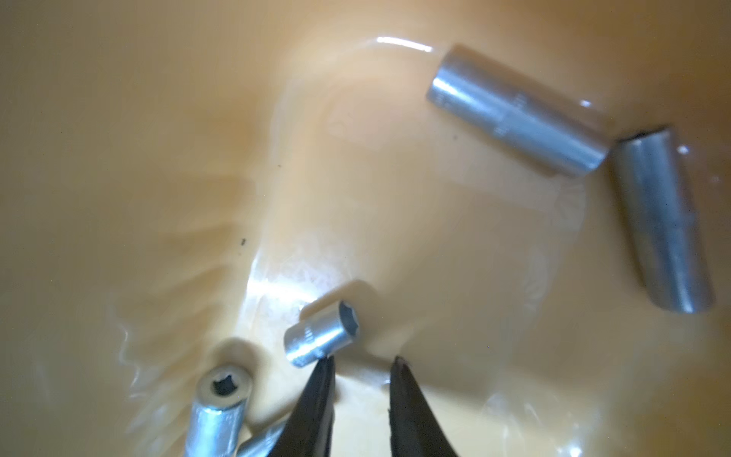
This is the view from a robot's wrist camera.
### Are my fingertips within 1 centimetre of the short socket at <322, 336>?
No.

